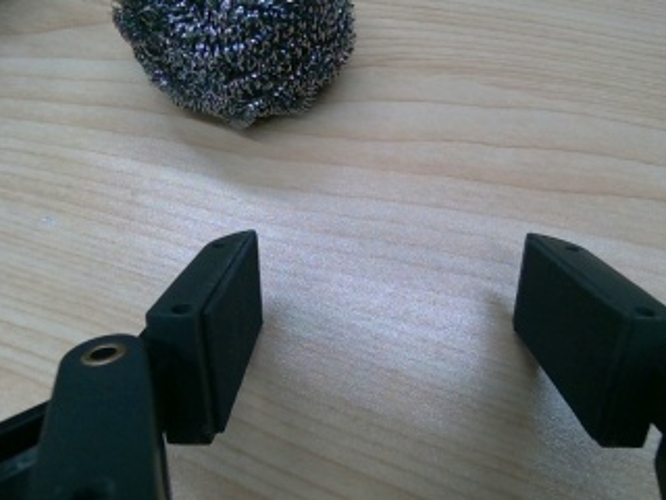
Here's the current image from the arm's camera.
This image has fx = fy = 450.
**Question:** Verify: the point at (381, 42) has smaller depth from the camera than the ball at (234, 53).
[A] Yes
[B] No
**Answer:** [B] No

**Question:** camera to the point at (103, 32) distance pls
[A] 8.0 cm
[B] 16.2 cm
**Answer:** [B] 16.2 cm

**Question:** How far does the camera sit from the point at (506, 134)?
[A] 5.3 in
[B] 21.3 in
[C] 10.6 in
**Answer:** [A] 5.3 in

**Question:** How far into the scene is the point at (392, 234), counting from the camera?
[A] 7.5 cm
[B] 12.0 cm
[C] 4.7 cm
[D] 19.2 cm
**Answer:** [B] 12.0 cm

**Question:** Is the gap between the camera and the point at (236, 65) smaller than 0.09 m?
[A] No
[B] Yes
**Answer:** [A] No

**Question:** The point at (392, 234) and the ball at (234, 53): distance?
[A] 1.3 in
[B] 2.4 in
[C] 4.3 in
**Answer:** [B] 2.4 in

